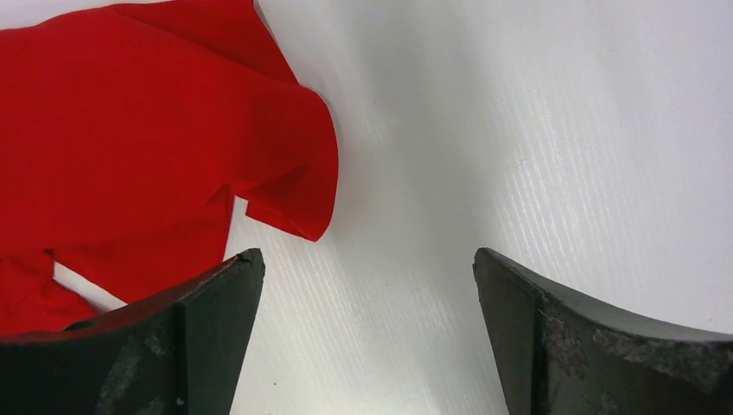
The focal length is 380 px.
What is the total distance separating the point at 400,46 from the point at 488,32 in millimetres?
53

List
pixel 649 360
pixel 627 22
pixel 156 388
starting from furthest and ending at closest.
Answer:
pixel 627 22, pixel 156 388, pixel 649 360

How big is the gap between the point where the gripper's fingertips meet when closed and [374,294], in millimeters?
124

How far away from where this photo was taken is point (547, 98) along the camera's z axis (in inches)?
8.97

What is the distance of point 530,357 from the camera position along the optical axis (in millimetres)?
98

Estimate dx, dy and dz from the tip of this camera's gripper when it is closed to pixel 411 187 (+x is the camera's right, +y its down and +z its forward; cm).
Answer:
(2.8, -3.5, 9.8)

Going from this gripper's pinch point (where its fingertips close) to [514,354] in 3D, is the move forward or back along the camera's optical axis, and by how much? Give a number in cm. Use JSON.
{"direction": "back", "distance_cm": 4.1}

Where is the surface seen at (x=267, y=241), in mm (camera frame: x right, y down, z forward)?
(-73, 21, 266)

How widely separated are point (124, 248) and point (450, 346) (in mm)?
252

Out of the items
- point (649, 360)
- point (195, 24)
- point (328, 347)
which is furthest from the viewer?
point (328, 347)

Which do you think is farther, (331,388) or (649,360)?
(331,388)

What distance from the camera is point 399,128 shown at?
241 millimetres

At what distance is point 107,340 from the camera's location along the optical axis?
0.207ft

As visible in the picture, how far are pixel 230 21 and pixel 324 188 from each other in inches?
4.82

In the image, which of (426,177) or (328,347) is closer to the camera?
(426,177)

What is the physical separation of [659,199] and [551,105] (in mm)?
91

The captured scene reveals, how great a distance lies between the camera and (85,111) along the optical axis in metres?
0.26

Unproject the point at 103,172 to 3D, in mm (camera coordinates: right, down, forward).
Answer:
(-192, -28, 267)

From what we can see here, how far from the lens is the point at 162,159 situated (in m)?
0.26

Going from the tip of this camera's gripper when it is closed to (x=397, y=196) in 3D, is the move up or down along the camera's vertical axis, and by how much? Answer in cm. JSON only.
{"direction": "up", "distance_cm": 2.8}

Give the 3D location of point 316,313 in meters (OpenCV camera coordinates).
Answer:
(-0.039, 0.074, 0.274)

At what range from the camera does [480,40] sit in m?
0.23

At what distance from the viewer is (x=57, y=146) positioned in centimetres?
26.6

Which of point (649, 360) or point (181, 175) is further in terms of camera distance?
point (181, 175)

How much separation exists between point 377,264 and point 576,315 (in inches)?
7.33

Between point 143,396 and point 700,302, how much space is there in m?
0.31

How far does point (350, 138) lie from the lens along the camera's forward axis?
245mm
